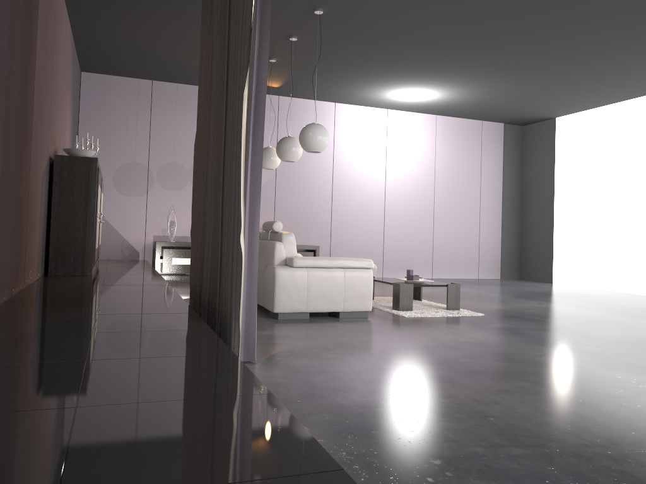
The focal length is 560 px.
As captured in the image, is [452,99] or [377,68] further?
[452,99]

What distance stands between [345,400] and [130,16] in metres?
5.01

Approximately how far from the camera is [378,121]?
32.3 ft

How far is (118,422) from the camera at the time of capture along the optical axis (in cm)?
128

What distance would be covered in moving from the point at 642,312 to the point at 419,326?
10.2 feet

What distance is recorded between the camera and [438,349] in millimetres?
3748

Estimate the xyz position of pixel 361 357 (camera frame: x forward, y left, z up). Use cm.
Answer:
(341, -23, -88)

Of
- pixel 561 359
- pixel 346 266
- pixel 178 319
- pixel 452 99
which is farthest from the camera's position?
pixel 452 99

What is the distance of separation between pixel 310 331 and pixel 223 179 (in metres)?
1.53

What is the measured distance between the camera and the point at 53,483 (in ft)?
3.17

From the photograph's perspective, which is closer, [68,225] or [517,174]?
[68,225]

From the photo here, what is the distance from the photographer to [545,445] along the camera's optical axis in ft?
6.72

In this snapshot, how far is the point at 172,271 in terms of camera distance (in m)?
8.15

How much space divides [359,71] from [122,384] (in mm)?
6662

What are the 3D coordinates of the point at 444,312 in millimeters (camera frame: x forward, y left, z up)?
(5470, -1189, -965)

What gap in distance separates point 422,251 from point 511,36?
473cm

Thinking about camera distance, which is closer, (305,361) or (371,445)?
(371,445)

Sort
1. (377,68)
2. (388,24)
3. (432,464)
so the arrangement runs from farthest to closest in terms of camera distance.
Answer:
(377,68), (388,24), (432,464)

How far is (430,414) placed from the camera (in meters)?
2.36

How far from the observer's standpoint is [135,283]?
175 inches

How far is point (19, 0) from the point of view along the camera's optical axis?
126 inches

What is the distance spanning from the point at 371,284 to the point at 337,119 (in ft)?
16.5

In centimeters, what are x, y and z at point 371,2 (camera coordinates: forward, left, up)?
(539, -47, 205)
